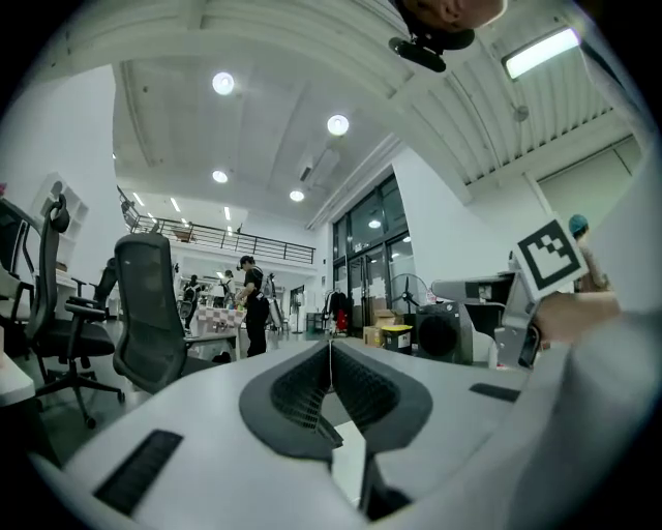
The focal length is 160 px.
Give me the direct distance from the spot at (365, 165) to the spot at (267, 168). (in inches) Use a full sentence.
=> In the real scene, the spot at (365, 165) and the spot at (267, 168) are separated by 145.4 in, point to point.
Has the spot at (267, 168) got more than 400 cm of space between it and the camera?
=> Yes
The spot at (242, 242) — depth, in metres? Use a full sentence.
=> The range from the camera to the spot at (242, 242) is 5.803 m.
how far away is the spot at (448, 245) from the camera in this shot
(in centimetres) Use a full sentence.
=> Relative to the camera, the spot at (448, 245) sits at a depth of 236.3 cm.
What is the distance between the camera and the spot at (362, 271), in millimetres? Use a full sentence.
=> The spot at (362, 271) lies at roughly 4702 mm from the camera.
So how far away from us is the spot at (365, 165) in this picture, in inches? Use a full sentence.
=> The spot at (365, 165) appears at a camera distance of 168.1 in.
